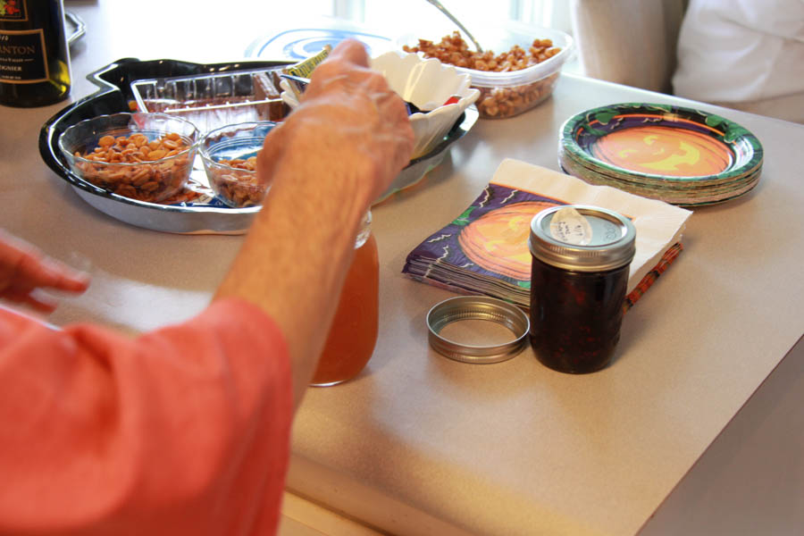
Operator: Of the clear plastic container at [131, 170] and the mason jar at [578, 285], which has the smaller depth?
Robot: mason jar
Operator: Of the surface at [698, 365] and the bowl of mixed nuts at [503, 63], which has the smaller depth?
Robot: surface at [698, 365]
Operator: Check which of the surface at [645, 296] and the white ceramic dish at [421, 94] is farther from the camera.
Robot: white ceramic dish at [421, 94]
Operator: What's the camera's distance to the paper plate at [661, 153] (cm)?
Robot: 115.1
